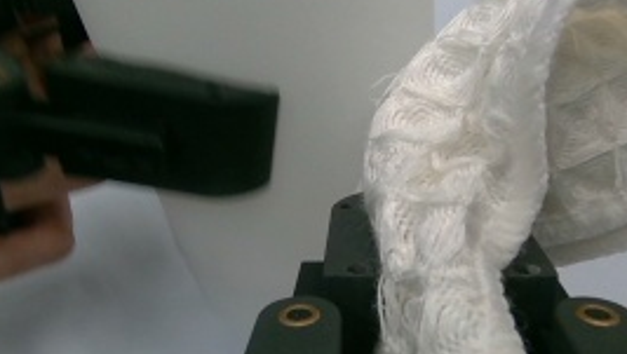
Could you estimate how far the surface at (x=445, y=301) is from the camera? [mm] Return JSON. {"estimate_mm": 66}
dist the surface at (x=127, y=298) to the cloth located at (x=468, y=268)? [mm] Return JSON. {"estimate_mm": 197}
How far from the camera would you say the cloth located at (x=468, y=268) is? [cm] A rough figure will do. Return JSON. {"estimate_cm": 7}
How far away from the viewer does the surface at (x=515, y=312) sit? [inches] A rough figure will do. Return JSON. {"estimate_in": 3}
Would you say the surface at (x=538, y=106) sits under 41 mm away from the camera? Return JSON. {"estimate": false}
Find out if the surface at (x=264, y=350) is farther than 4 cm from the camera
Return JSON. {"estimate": true}
